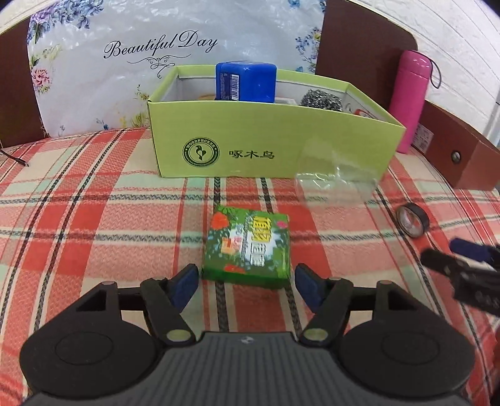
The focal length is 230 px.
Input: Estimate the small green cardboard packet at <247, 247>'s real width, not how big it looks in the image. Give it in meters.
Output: The small green cardboard packet at <247, 247>: about 0.061 m.
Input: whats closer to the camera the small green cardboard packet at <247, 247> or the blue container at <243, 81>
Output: The closer one is the small green cardboard packet.
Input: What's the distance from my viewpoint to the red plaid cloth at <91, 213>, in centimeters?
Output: 19.1 cm or so.
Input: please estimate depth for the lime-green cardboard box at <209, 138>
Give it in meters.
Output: The lime-green cardboard box at <209, 138> sits about 0.208 m away.
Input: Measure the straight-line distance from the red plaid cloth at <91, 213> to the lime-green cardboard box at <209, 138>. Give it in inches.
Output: 5.4 in or so.
